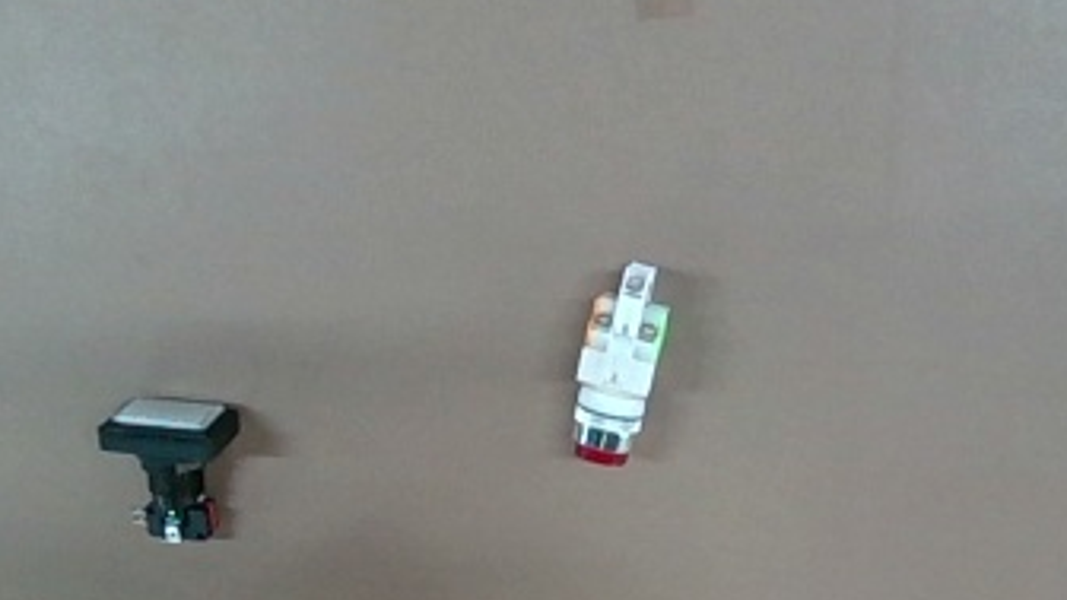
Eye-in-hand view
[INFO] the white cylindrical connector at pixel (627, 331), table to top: 1.3 inches
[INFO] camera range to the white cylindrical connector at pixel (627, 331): 19.4 inches
